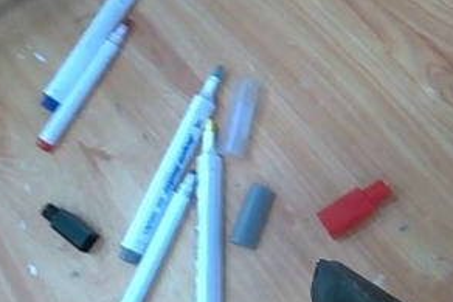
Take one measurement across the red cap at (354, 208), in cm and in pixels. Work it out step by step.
Physical size ≈ 3.4 cm
Edges: (324, 227), (389, 188)
Size in the image = sqrt((389 - 324)^2 + (227 - 188)^2) = 76 px
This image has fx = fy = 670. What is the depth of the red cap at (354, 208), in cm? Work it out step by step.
Distance from the camera = focal length * physical size / size in the image = 670 * 3.4 / 76 = 30.0 cm
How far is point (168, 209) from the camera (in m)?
0.337
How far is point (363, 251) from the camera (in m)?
0.307
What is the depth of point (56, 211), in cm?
35.6
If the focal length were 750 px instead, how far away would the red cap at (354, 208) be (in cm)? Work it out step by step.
Distance from the camera = focal length * physical size / size in the image = 750 * 3.4 / 76 = 33.6 cm
